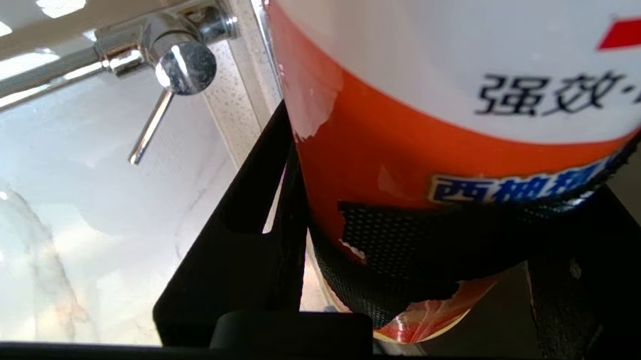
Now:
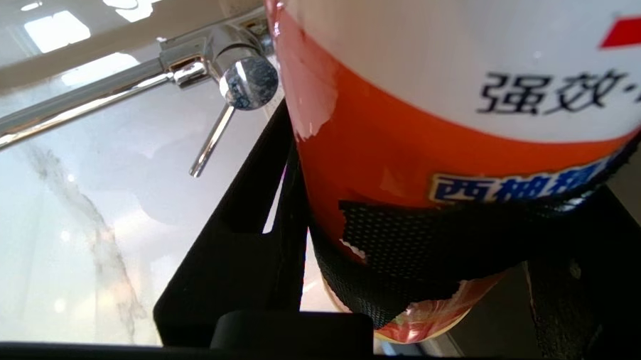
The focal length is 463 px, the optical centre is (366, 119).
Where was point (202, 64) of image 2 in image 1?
[139, 52]
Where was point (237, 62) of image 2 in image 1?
[174, 47]
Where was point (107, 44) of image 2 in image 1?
[38, 34]
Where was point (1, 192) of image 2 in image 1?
out of view
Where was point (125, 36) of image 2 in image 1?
[57, 26]
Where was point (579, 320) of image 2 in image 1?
on the gripper
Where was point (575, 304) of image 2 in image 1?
on the gripper
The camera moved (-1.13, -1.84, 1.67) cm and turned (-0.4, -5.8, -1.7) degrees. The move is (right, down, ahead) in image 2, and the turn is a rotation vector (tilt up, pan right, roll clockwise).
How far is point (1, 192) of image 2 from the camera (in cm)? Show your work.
Match in image 1: out of view, so can't triangulate
Depth ≈ 43.7 cm
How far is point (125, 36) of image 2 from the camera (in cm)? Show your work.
Match in image 1: (57, 26)
Lens distortion: small
Without the rotation = (57, 26) rotated by (0.4, 5.8, 1.7) degrees = (123, 20)
Parallax in y = 20 − 36 = -16 px
Pixels from centre = 20 − 119 = -99 px
Depth = (focal length × move down − pixels from centre × move ahead) ÷ parallax = (463 × (-1.84) − (-99) × 1.67) ÷ (-16) = (-851.92 − (-165.33)) ÷ (-16) = -686.59 ÷ (-16) = 42.9 cm
